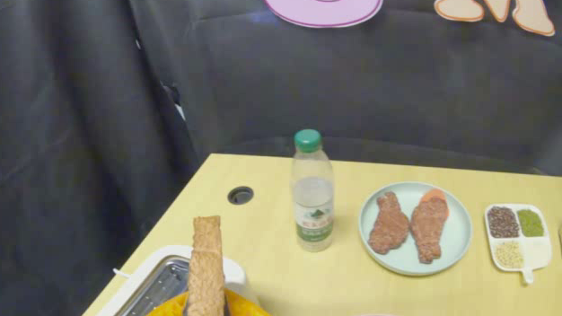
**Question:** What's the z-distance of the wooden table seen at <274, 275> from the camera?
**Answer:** 43.1 cm.

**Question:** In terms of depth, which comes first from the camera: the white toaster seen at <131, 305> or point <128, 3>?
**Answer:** The white toaster seen at <131, 305>.

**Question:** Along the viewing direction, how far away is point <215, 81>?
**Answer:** 73.4 cm.

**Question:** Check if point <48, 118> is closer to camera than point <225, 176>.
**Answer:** Yes.

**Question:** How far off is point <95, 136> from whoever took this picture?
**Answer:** 57.7 cm.

